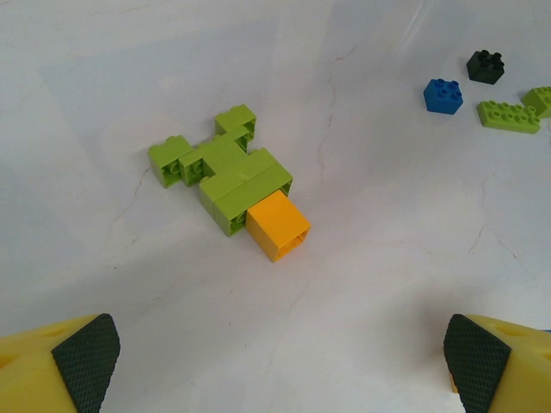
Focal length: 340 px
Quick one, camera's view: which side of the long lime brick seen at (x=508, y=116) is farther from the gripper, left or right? right
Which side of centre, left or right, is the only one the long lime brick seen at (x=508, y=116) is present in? right
